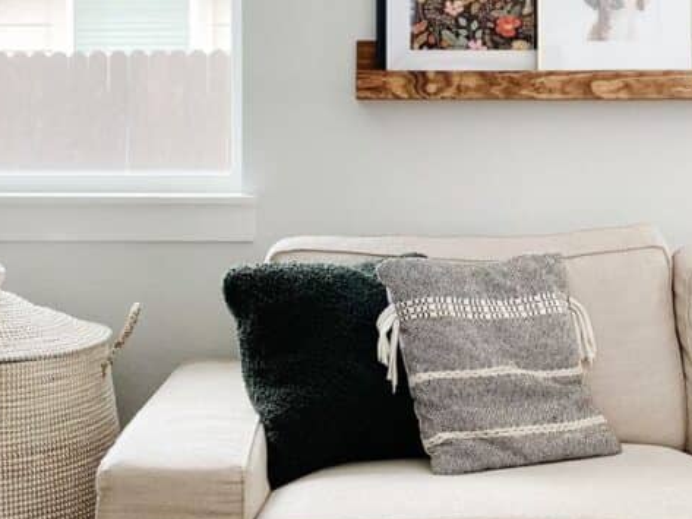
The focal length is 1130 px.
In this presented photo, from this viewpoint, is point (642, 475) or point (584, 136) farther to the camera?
point (584, 136)

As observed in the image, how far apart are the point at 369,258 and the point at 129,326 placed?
54 cm

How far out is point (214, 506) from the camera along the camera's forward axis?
1778 mm

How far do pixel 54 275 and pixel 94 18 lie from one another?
624 millimetres

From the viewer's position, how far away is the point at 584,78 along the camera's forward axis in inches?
97.3

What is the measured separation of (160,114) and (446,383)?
1131mm

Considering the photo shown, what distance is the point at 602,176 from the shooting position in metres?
2.57

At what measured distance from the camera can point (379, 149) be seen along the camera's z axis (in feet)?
8.61

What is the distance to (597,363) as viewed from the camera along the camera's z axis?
7.23ft

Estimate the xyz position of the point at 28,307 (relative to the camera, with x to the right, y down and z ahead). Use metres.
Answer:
(-0.64, 0.10, 2.41)

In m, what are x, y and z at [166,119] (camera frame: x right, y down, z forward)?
(-0.43, -0.34, 2.76)

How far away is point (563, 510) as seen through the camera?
5.70 ft

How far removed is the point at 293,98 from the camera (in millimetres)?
2633

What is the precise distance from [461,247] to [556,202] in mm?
364

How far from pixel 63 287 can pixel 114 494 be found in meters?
1.01

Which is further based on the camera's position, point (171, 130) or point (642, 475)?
point (171, 130)

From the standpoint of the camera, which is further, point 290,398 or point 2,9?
point 2,9

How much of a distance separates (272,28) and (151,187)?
48 centimetres

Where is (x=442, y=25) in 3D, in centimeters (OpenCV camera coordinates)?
(22, -53, 255)

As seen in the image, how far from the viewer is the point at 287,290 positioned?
206 cm

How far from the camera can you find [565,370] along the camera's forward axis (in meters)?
2.08
